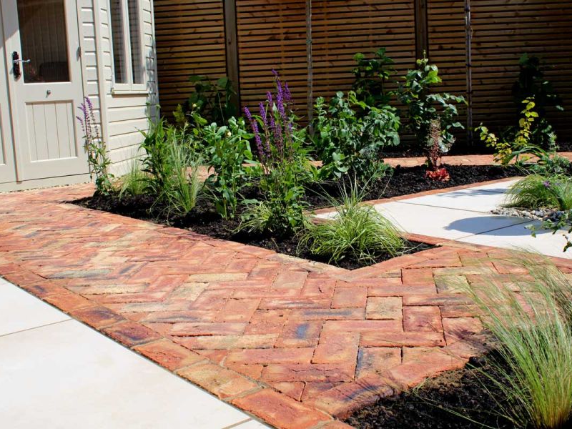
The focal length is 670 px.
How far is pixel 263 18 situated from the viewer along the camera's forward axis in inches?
407

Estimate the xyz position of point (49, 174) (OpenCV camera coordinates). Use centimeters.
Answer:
(-269, -45, 771)

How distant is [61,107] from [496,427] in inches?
267

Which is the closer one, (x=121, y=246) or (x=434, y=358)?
(x=434, y=358)

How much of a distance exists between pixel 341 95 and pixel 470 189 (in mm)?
1542

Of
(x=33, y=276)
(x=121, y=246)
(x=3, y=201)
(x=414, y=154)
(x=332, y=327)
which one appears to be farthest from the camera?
(x=414, y=154)

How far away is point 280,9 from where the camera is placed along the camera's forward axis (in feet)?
33.8

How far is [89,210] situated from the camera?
6.14m

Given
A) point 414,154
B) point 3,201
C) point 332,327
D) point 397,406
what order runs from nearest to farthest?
1. point 397,406
2. point 332,327
3. point 3,201
4. point 414,154

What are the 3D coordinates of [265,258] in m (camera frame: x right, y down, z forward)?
(-0.13, 0.28, 4.23)

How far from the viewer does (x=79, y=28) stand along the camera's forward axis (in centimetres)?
773

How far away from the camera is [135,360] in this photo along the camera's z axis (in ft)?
8.76

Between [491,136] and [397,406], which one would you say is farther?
[491,136]

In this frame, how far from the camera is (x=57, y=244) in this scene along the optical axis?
4.80 m

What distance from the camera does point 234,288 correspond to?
11.9 ft

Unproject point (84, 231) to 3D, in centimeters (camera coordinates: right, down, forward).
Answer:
(-156, 13, 523)

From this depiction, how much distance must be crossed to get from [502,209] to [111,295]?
3198mm

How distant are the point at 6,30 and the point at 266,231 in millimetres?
4144

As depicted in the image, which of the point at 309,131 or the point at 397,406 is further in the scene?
the point at 309,131

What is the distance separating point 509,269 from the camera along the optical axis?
3.72 metres

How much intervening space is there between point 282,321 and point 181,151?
139 inches

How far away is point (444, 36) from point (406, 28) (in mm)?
585

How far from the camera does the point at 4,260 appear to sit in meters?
4.37
